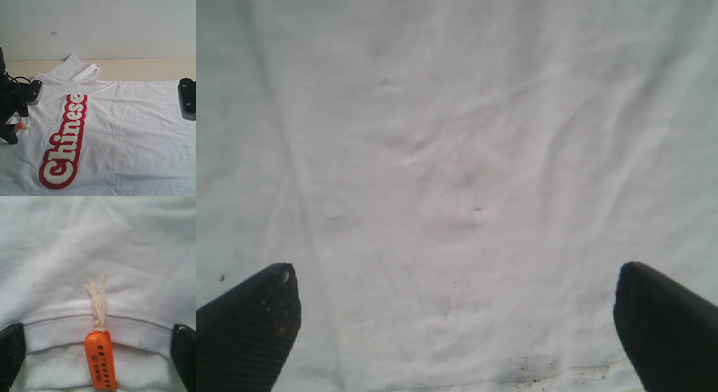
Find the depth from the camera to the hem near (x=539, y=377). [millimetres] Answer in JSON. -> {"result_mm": 235}
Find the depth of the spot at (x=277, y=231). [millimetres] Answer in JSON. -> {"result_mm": 193}
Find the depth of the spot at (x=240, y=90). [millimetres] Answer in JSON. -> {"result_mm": 175}
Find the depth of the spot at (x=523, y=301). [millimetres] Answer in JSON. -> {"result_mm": 220}
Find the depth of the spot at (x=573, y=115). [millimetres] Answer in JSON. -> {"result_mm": 196}
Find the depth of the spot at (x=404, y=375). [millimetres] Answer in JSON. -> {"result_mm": 222}
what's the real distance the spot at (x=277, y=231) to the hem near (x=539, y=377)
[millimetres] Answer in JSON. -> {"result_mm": 166}
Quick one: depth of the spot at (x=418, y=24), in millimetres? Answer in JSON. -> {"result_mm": 173}
